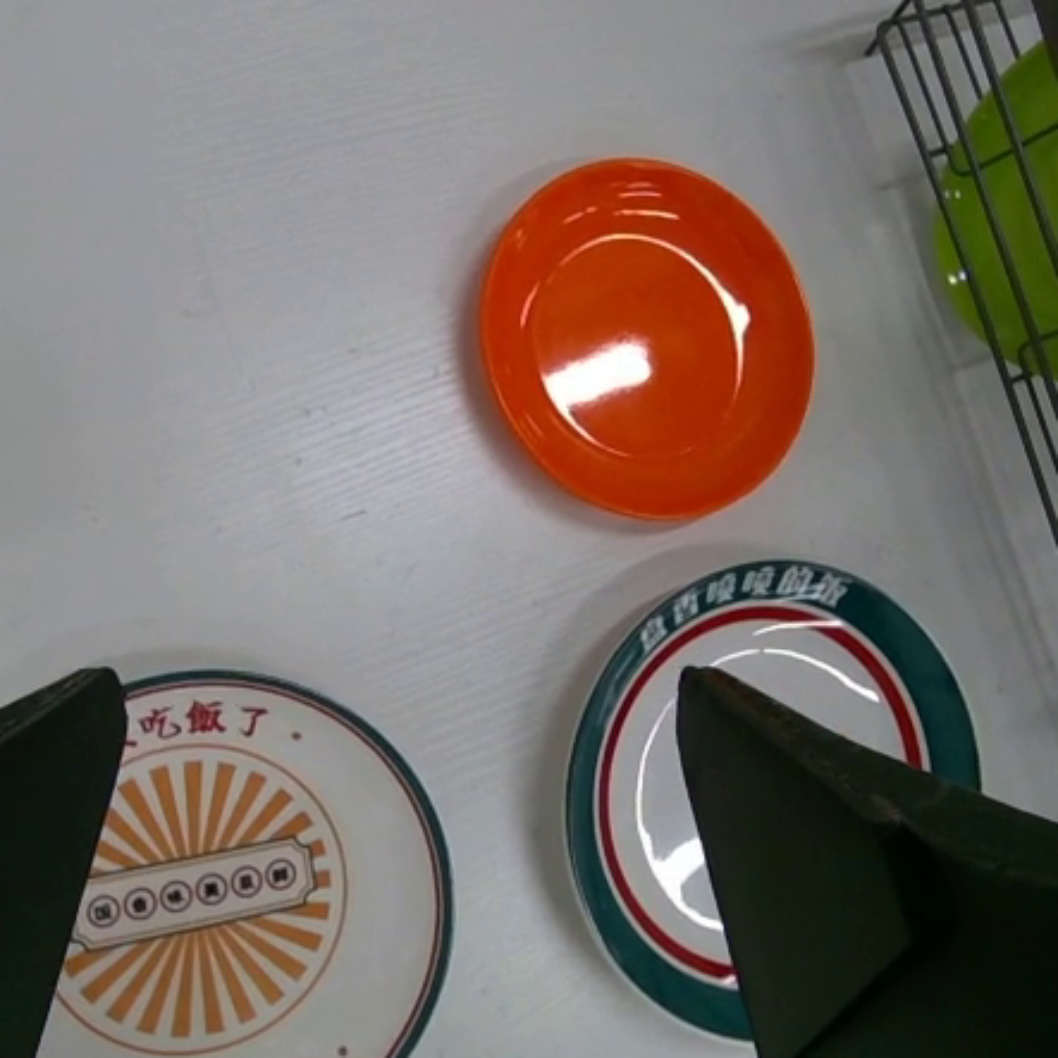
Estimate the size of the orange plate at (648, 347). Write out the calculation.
Actual size ≈ 15.0 cm
Edges: (589, 165), (704, 512)
Apparent size = √((704 − 589)² + (512 − 165)²) = 366 px
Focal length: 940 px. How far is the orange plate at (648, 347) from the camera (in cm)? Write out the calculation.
Distance from the camera = focal length × actual size / apparent size = 940 × 15.0 / 366 = 38.5 cm
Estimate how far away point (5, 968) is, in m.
0.11
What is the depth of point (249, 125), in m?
0.36
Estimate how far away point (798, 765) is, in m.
0.10
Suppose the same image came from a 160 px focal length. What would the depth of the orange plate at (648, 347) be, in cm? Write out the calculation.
Distance from the camera = focal length × actual size / apparent size = 160 × 15.0 / 366 = 6.6 cm
